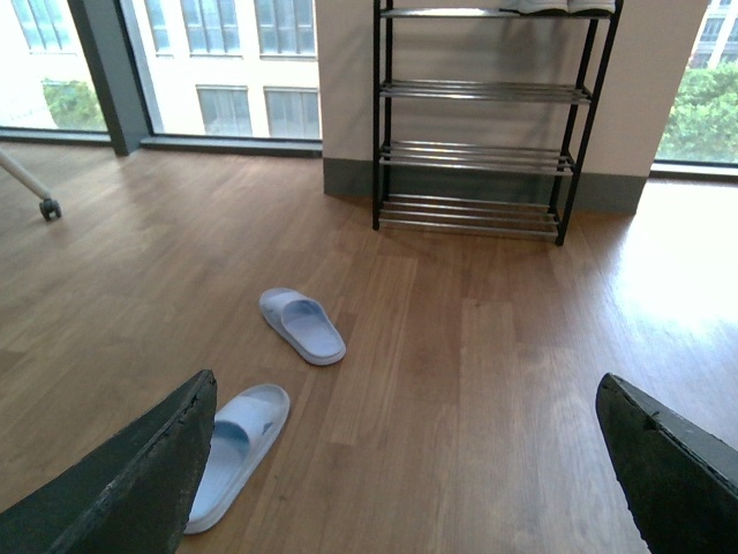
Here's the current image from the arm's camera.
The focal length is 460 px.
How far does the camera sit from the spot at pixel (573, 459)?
66.0 cm.
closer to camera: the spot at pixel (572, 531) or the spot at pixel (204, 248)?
The spot at pixel (572, 531).
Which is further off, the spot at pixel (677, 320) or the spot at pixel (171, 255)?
The spot at pixel (171, 255).
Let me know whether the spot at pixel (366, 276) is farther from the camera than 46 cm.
Yep.
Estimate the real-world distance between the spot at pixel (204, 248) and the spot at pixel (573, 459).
95.2 cm.
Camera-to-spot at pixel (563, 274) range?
108.0 cm.
